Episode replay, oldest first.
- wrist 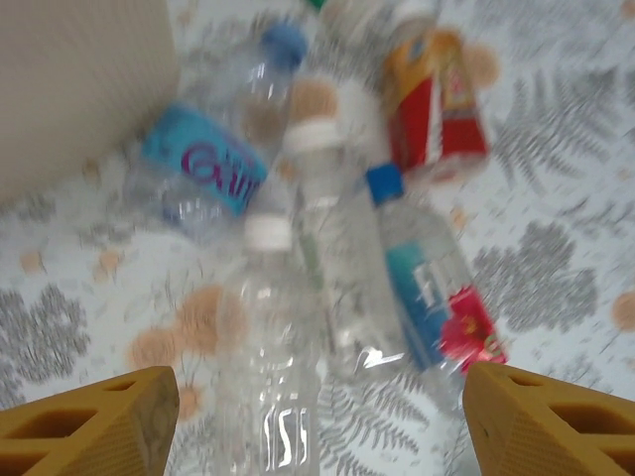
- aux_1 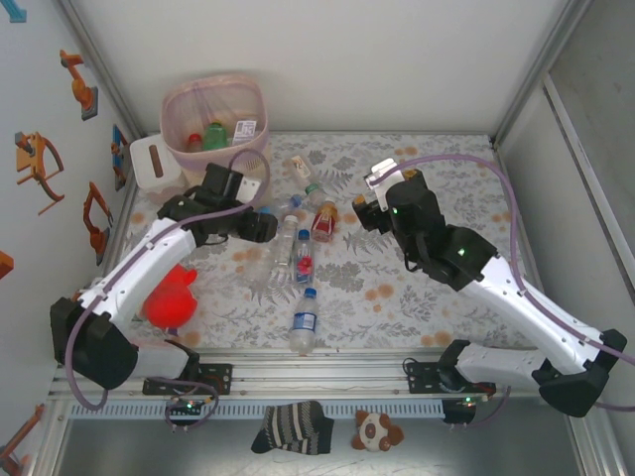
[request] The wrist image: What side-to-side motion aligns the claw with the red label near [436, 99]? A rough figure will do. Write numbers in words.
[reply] Right by seven centimetres
